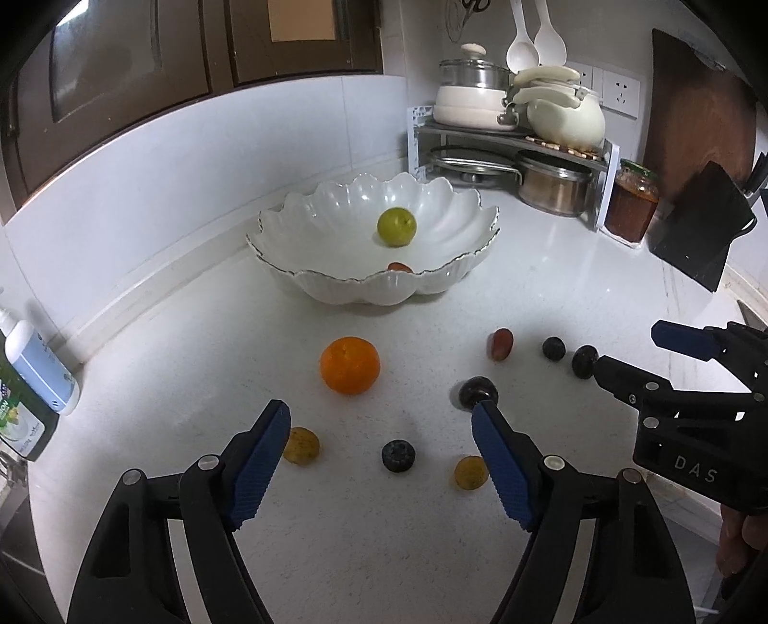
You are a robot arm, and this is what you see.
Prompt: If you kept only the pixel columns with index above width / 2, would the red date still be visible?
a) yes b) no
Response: a) yes

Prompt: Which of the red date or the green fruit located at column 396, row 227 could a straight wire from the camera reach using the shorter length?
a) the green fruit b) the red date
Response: b) the red date

